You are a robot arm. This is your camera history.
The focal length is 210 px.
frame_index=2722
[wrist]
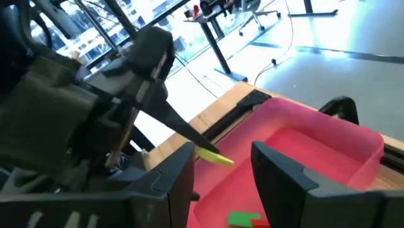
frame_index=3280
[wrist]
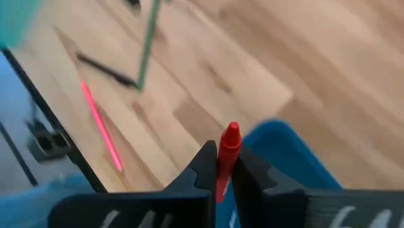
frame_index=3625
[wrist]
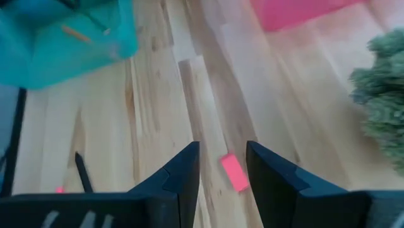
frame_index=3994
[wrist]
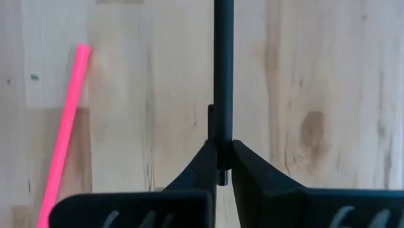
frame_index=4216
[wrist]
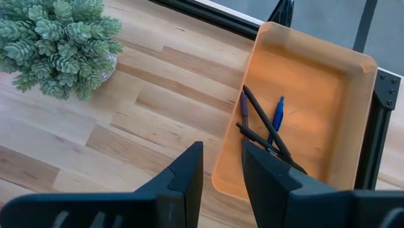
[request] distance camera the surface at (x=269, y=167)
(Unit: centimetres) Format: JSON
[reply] {"result_cm": 7.5}
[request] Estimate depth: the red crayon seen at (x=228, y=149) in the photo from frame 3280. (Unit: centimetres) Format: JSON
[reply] {"result_cm": 8.0}
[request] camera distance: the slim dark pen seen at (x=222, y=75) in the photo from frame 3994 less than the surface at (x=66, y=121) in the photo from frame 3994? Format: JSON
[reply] {"result": true}
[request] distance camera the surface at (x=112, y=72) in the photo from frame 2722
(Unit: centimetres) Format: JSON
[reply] {"result_cm": 17.0}
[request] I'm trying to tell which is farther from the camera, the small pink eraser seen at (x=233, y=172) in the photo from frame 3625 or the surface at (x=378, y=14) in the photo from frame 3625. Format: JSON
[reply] {"result": "surface at (x=378, y=14) in the photo from frame 3625"}
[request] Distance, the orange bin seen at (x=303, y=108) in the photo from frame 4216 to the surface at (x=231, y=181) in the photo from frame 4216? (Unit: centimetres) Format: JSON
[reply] {"result_cm": 17.5}
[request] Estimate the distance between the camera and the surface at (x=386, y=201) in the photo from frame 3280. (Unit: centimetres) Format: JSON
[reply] {"result_cm": 3.5}
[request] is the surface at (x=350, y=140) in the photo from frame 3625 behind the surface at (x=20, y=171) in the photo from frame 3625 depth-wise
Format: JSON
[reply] {"result": false}
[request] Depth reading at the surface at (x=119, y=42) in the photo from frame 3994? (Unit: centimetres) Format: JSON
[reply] {"result_cm": 13.5}
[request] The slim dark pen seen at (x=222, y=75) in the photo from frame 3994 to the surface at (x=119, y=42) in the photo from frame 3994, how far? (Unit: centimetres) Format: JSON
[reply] {"result_cm": 8.4}
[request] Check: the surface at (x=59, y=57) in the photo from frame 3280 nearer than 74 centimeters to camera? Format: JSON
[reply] {"result": true}
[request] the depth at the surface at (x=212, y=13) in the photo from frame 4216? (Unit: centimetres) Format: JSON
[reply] {"result_cm": 36.2}
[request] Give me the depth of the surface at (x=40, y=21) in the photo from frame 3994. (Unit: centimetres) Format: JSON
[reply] {"result_cm": 13.4}
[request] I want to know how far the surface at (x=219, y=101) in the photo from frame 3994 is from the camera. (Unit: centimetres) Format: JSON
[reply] {"result_cm": 9.2}
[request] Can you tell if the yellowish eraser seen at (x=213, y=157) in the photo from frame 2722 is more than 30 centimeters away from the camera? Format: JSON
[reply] {"result": false}
